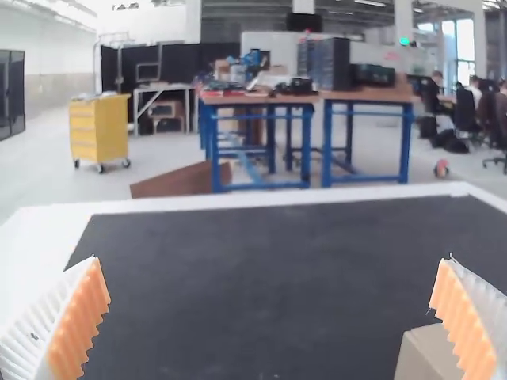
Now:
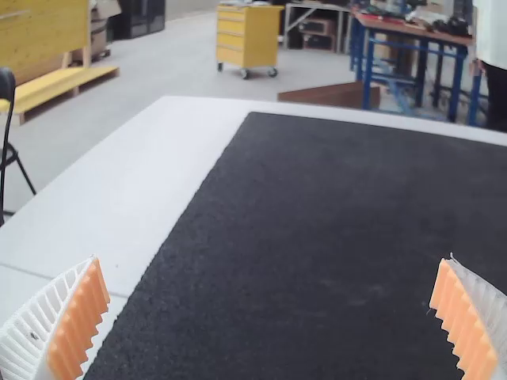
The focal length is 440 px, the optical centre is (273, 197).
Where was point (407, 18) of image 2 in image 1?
[249, 87]
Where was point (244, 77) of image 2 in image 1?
[100, 172]
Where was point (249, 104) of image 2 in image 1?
[93, 207]
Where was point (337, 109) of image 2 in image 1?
[175, 199]
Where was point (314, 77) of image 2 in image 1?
[166, 162]
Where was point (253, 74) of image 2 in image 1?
[108, 168]
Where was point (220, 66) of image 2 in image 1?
[77, 163]
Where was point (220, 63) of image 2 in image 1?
[76, 160]
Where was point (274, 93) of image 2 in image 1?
[127, 184]
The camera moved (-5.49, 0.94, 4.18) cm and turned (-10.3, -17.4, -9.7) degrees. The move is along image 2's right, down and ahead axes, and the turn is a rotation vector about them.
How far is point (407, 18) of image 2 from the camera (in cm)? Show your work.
In image 1: (249, 87)
Lens distortion: too large to triangulate
Depth by eye ≈ 309.4 cm
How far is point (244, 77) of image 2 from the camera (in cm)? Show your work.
In image 1: (100, 172)
Lens distortion: too large to triangulate
Depth by eye ≈ 510.6 cm
